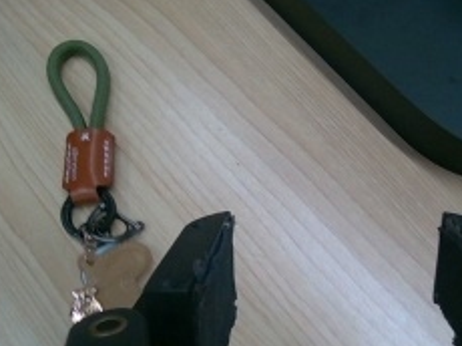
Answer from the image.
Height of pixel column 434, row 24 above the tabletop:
0.0 cm.
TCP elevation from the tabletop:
10.6 cm.
